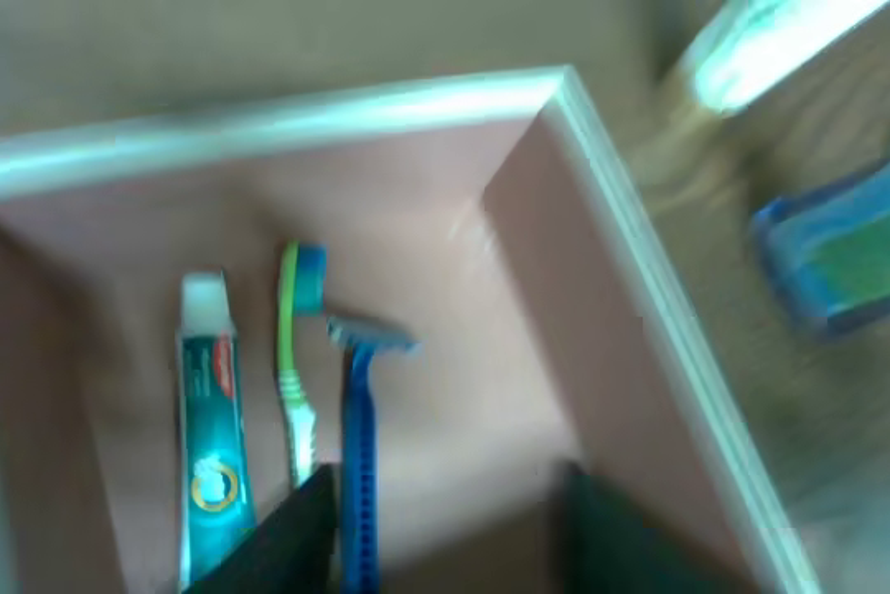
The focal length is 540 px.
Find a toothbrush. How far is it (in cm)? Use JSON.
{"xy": [302, 279], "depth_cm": 22.7}
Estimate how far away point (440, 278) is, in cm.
25.6
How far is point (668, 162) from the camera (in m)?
0.323
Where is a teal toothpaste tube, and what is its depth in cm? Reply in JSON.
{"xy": [218, 502], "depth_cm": 18.5}
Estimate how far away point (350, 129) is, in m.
0.175
